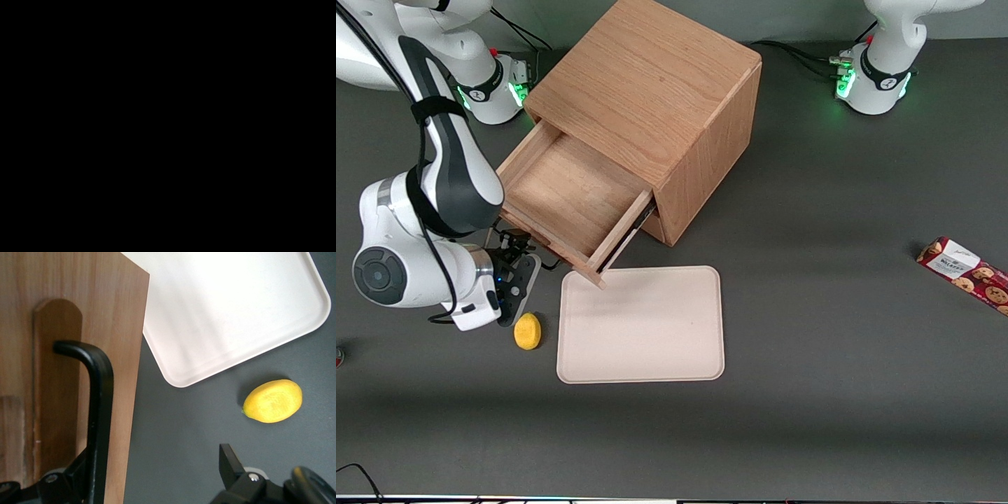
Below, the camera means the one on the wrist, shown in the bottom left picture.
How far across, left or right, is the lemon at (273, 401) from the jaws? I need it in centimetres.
right: 15.5 centimetres
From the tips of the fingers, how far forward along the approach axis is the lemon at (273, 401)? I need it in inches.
around 5.2 inches
